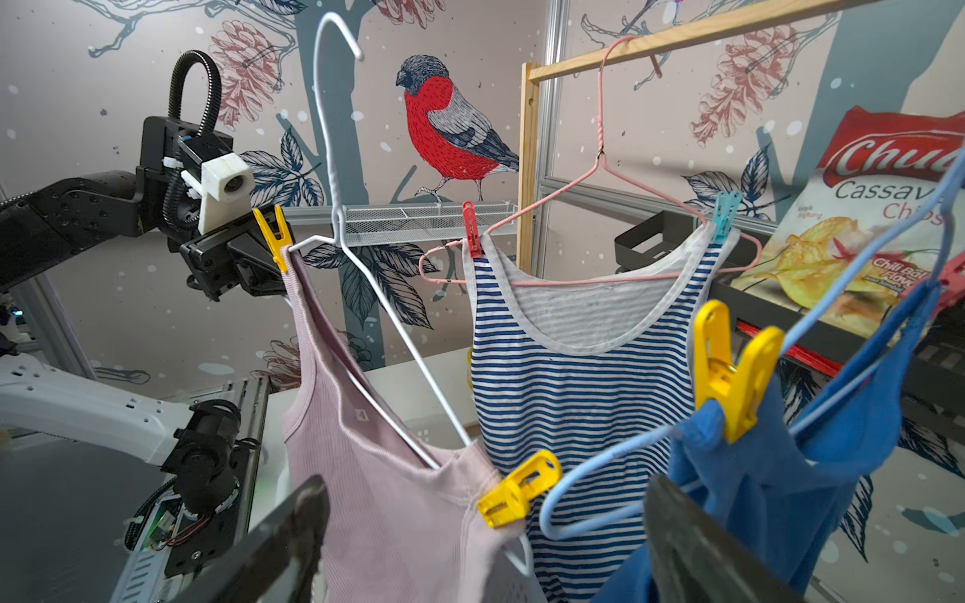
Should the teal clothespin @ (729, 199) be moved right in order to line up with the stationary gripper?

No

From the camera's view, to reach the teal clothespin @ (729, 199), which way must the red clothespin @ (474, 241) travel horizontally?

Right

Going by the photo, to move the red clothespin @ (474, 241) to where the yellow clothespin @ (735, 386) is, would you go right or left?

Right

